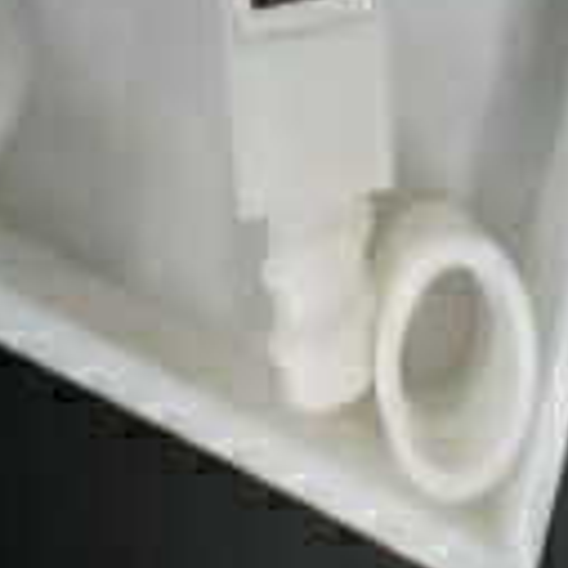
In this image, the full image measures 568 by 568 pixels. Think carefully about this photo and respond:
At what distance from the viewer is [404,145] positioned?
16.9 centimetres

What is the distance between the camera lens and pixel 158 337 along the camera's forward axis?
0.161m

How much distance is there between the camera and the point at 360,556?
0.601 ft

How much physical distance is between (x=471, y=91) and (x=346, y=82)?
46 mm

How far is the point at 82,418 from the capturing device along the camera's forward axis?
17.7cm

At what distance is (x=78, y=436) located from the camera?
6.98 inches

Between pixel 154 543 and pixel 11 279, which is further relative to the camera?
pixel 154 543

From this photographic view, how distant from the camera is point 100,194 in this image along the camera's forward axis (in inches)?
6.65

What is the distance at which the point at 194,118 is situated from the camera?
0.167 m

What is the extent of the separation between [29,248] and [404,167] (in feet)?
0.291

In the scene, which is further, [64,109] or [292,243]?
[64,109]

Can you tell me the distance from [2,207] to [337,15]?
0.086 m

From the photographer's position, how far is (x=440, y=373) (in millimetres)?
175

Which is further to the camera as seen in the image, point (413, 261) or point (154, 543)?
point (154, 543)

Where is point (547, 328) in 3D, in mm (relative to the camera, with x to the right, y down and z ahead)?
(59, 6, 155)

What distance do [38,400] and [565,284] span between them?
0.409 ft

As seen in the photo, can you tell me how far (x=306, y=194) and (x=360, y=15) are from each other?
0.022 metres

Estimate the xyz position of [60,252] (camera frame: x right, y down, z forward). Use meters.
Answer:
(-0.053, -0.004, 0.171)

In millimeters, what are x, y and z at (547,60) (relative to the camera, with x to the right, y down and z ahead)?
(63, -30, 167)

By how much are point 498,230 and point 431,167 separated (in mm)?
19

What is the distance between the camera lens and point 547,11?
0.166 metres
